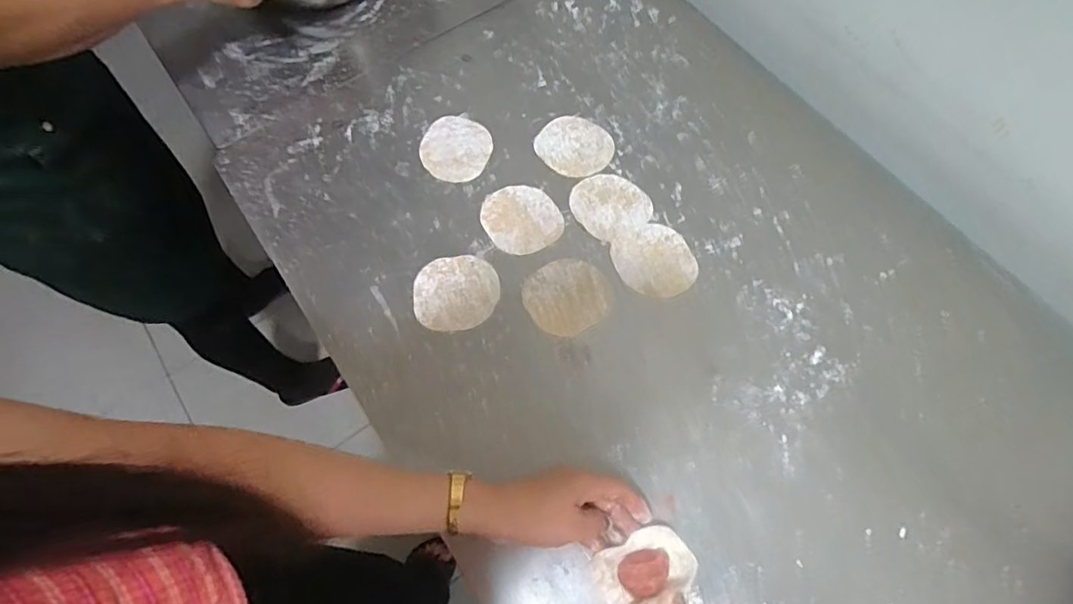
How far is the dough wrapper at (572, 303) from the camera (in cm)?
55.2
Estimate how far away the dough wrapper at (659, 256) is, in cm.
56.5
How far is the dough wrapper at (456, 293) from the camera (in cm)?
55.3
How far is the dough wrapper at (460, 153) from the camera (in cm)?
61.8
